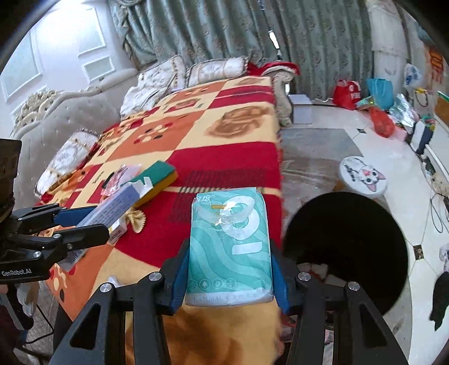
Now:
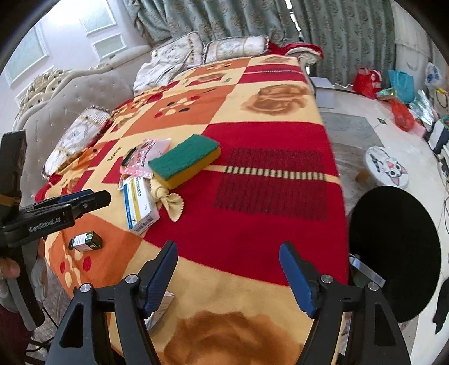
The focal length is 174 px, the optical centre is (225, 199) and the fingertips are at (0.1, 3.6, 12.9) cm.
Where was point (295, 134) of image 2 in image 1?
[245, 154]
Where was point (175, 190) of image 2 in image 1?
[139, 208]
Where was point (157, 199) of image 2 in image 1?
[125, 215]
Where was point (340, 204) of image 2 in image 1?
[278, 214]
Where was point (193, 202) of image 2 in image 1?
[152, 218]
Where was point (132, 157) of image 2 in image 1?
[110, 180]
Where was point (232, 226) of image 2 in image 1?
[179, 236]
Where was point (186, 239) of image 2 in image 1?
[145, 247]
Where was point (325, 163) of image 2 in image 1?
[268, 178]
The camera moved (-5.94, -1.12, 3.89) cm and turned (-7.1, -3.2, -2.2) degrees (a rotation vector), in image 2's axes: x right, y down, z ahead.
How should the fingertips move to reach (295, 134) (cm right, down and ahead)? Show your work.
In image 1: (245, 154)
Lens distortion: too large to triangulate
Depth by eye ≈ 26.2 cm
Right of the camera ≈ 11.7 cm
Down from the camera ≈ -11.0 cm
From the fingertips = (right, down, depth) - fingertips = (11.7, -11.0, 26.2) - (0.1, 3.6, 12.9) = (11.6, -14.6, 13.3) cm
Between the fingers? no
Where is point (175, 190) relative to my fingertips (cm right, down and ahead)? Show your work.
In image 1: (139, 208)
Lens distortion: too large to triangulate
Depth by eye ≈ 25.0 cm
Right of the camera ≈ -7.4 cm
Down from the camera ≈ -1.4 cm
From the fingertips = (right, down, depth) - fingertips = (-7.4, -1.4, 25.0) - (0.1, 3.6, 12.9) = (-7.5, -5.0, 12.1) cm
Between the fingers? no
